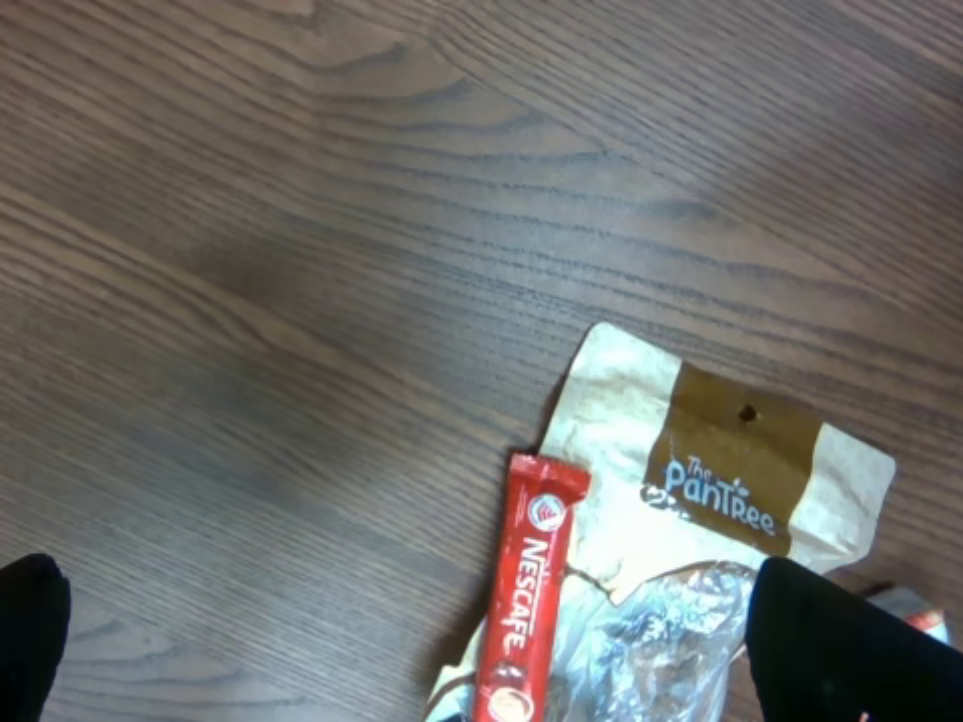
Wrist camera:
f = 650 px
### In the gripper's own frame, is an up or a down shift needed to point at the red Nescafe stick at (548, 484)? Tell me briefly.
It's down in the gripper's frame.

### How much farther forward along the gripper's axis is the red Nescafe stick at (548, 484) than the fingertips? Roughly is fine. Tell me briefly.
0.15m along the approach axis.

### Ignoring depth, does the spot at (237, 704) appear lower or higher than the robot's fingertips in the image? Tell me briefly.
The spot at (237, 704) is lower in the image.

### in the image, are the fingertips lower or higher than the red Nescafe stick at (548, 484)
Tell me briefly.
The fingertips are lower in the image.

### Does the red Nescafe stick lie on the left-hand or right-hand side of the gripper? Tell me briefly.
Going by the photo, right.

